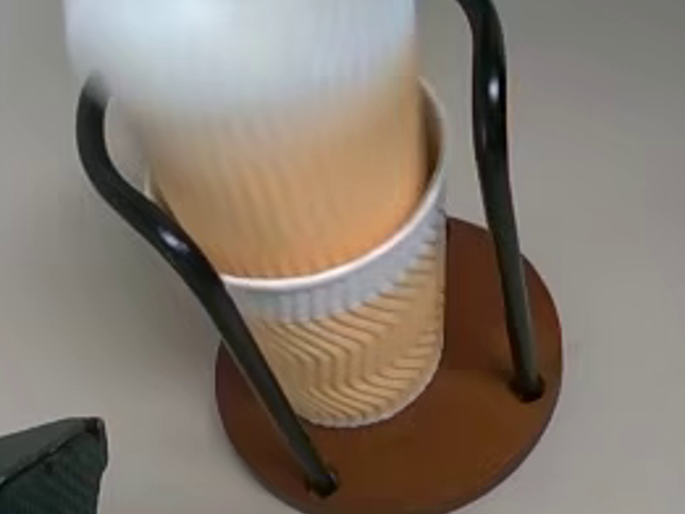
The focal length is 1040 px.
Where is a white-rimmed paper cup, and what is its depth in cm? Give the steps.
Position in the image: (284, 145)
Edge pixels: (102, 83), (414, 66)
Apparent span = sqrt((414 - 102)^2 + (83 - 66)^2) = 312 px
Actual span: about 6.1 cm
Distance from the camera = focal length * actual span / apparent span = 1040 * 6.1 / 312 = 20.3 cm
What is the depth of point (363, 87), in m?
0.191
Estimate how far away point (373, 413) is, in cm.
28.9
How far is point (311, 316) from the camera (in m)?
0.232
